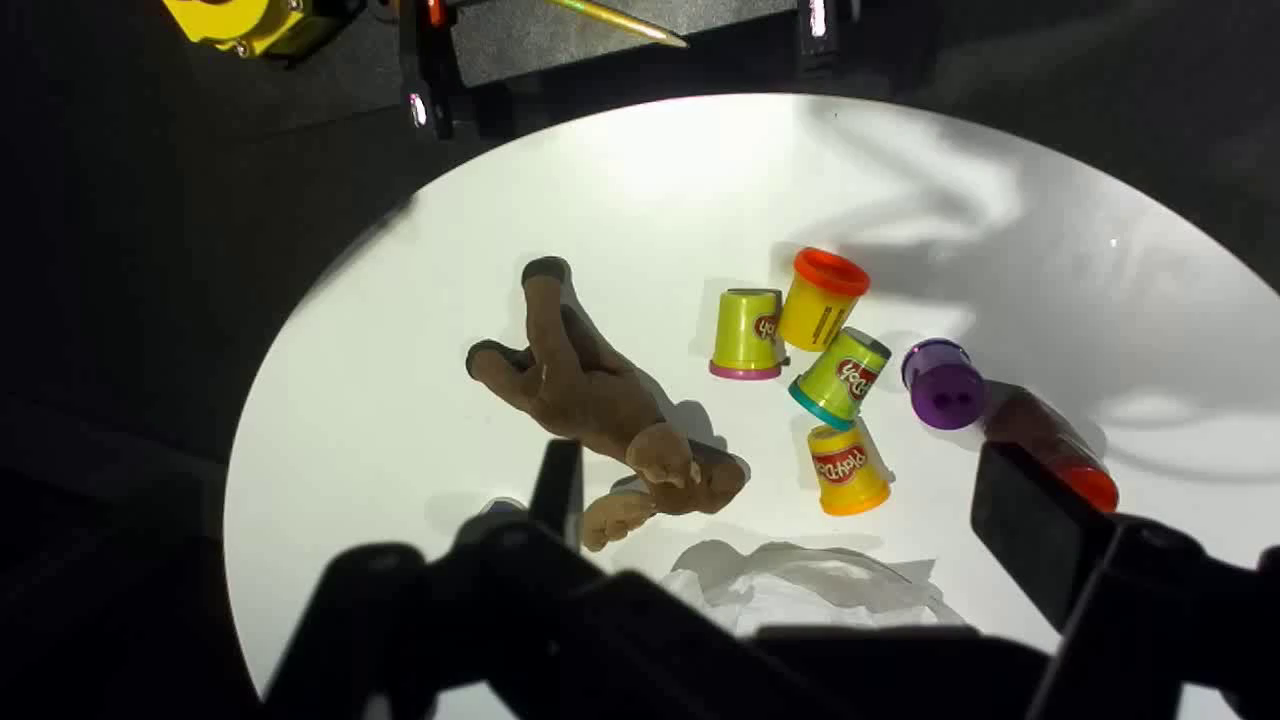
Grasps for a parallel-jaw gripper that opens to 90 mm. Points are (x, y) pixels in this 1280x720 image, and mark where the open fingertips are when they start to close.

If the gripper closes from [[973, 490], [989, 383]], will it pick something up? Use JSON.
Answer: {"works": false, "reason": "finger_hits_object"}

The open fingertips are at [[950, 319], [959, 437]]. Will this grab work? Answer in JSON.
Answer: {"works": true}

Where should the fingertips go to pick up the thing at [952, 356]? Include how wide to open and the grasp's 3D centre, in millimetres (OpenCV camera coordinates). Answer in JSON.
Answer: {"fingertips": [[892, 401], [992, 360]], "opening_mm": 67, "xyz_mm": [199, 11, 491]}

